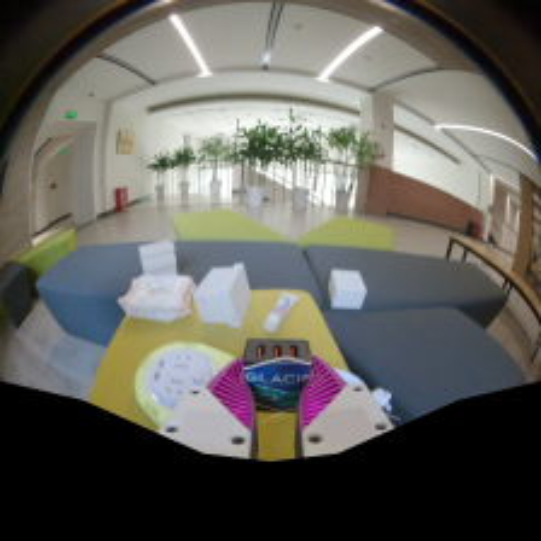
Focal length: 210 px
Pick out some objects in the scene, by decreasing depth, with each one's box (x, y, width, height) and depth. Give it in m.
1. green potted plant: [198, 135, 34, 63], 4.905 m
2. green potted plant: [171, 147, 25, 51], 4.847 m
3. green potted plant: [147, 152, 24, 48], 4.775 m
4. red fire extinguisher box: [116, 186, 12, 24], 3.799 m
5. green potted plant: [326, 126, 53, 87], 3.502 m
6. green potted plant: [292, 128, 32, 80], 3.445 m
7. green potted plant: [278, 109, 24, 99], 3.311 m
8. green potted plant: [234, 121, 46, 87], 3.301 m
9. lime green sofa: [297, 217, 97, 34], 1.163 m
10. lime green sofa: [174, 210, 116, 32], 1.151 m
11. white box: [140, 242, 39, 33], 0.534 m
12. white box: [328, 268, 39, 41], 0.492 m
13. white tube: [263, 292, 34, 41], 0.407 m
14. white box: [193, 263, 58, 65], 0.340 m
15. wooden table: [89, 290, 259, 171], 0.202 m

